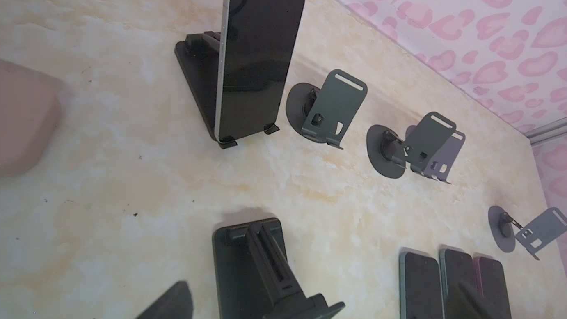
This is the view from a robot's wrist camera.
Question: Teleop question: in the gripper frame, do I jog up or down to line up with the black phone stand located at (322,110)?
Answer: down

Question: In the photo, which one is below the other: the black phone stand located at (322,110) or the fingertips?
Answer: the fingertips

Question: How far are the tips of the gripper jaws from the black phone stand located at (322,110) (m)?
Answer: approximately 0.251m

